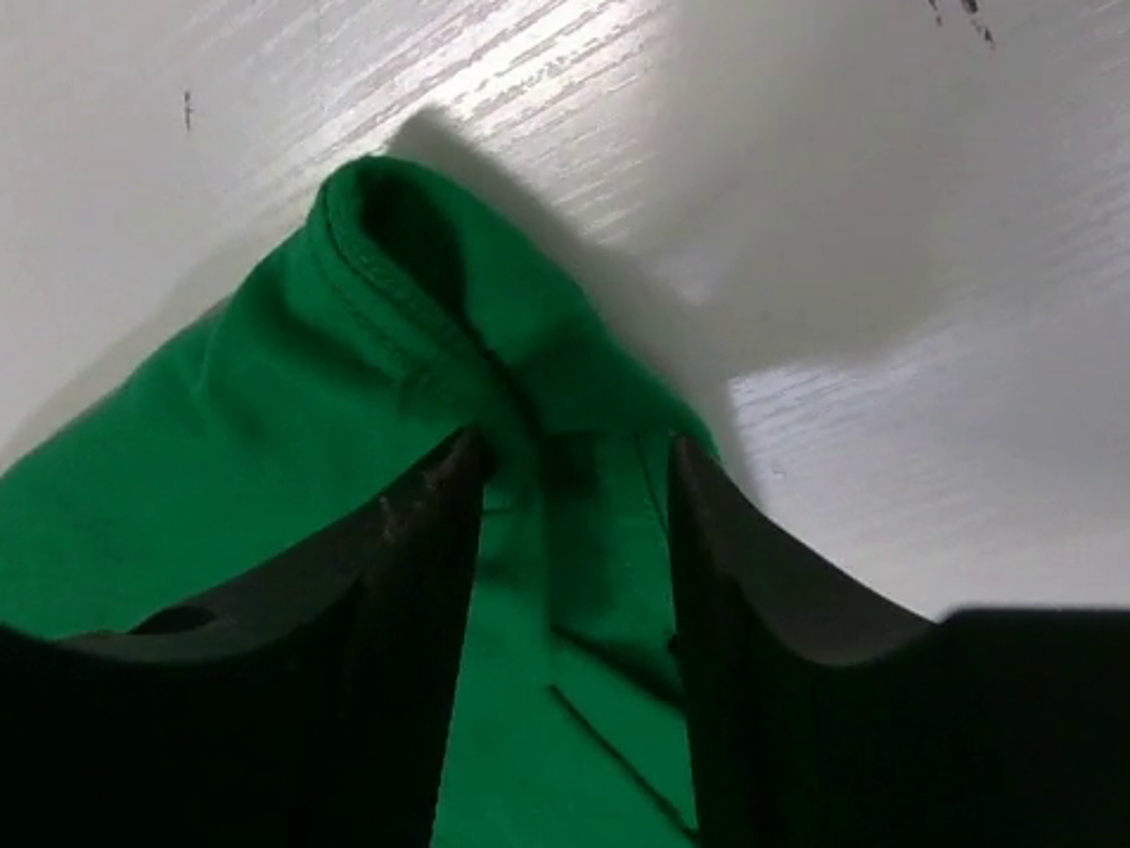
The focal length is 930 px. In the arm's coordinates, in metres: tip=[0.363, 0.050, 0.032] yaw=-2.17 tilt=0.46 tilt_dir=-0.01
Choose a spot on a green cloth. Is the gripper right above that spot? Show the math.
Green cloth: pixel (406, 318)
Spot straight below the gripper: (588, 424)
Gap right in the image ~ -0.028 m
Gap up in the image ~ 0.021 m
Image right, in the arm's axes = (cos(yaw), sin(yaw)) = (cos(-2.17), sin(-2.17)) = (-0.564, -0.826)
Image up, in the arm's axes = (-sin(yaw), cos(yaw)) = (0.826, -0.564)
Move = gap right * image right + gap up * image up = -0.028 * (-0.564, -0.826) + 0.021 * (0.826, -0.564) = (0.033, 0.011) m
Target = tip + move = (0.363, 0.050) + (0.033, 0.011) = (0.396, 0.061) m
Length of the move = sqrt(0.033**2 + 0.011**2) = 0.035 m
Lined up (within 0.02 m)? 0.035 >= 0.02, so no
